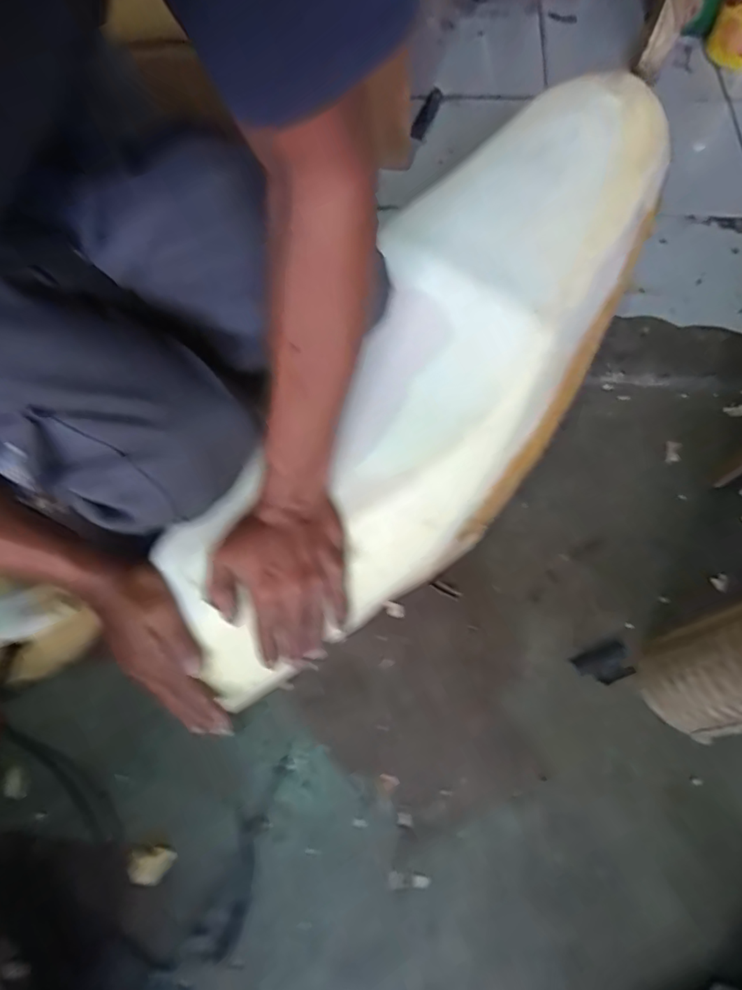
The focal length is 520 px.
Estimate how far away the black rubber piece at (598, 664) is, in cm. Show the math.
Opposite edges: (575, 669), (626, 646)
True size ≈ 5.4 cm
Size in pixels = sqrt((626 - 575)^2 + (669 - 646)^2) = 56 px
Distance from the camera = focal length * true size / size in pixels = 520 * 5.4 / 56 = 50.1 cm
